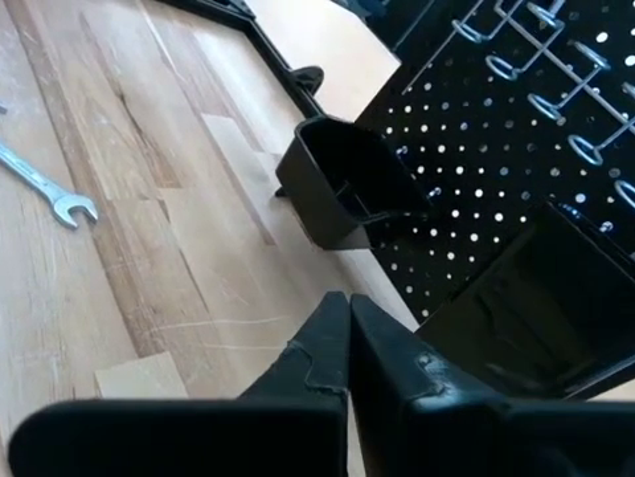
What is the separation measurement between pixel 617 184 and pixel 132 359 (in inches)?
12.85

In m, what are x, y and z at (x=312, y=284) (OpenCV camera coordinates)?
(-0.004, 0.040, 0.373)

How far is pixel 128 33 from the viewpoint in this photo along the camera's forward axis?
0.459 m

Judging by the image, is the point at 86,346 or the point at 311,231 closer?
the point at 86,346

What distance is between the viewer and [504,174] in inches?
13.47

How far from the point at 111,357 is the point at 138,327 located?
24 millimetres

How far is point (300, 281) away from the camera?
1.196 ft

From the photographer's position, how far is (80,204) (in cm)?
27.9

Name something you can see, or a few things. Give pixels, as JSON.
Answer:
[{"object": "black cups", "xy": [341, 186]}]

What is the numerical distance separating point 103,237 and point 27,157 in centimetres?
7.6

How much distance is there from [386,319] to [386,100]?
14.11 inches

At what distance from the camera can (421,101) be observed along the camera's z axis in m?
0.386

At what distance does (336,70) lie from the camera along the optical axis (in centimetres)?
82.1

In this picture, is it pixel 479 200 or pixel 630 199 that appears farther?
pixel 479 200

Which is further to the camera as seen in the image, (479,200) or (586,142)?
(479,200)

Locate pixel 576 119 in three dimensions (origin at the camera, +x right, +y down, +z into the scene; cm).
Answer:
(18.3, -8.4, 30.6)

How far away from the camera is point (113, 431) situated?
34 mm

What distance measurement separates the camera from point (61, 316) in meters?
0.227
